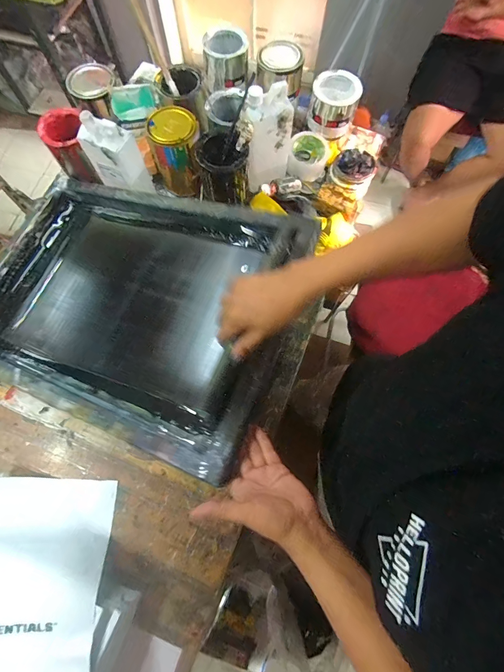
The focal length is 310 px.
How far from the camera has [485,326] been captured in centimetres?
29.0

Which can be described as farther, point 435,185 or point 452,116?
point 435,185

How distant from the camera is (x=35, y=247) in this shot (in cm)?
72.0

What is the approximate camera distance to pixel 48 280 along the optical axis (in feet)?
2.29

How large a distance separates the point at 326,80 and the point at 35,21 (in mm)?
1330

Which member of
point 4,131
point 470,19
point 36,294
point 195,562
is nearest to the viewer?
point 195,562

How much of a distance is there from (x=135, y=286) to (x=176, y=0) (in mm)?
2110

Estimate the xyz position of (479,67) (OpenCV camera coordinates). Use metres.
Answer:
(1.031, -1.218, 1.416)

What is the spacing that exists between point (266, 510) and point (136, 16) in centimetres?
229.1

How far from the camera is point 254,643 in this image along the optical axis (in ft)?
2.32

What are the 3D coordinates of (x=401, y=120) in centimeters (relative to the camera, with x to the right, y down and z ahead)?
(99.6, -142.8, 207.6)

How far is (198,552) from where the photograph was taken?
0.56m

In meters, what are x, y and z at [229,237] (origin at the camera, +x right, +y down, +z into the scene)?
(-0.044, -0.196, 0.624)

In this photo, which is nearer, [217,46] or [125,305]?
[125,305]

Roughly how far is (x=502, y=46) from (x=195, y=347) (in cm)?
181.6

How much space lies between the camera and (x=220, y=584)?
0.56 meters

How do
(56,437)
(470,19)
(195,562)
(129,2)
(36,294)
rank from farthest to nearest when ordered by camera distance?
1. (129,2)
2. (470,19)
3. (36,294)
4. (56,437)
5. (195,562)

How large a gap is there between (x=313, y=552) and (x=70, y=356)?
1.700ft

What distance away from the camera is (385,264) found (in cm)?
36.7

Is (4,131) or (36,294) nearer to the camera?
(36,294)

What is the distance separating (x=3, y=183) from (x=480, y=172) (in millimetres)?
2267

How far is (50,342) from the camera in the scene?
0.62 meters

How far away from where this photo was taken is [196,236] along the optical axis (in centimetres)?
63.4
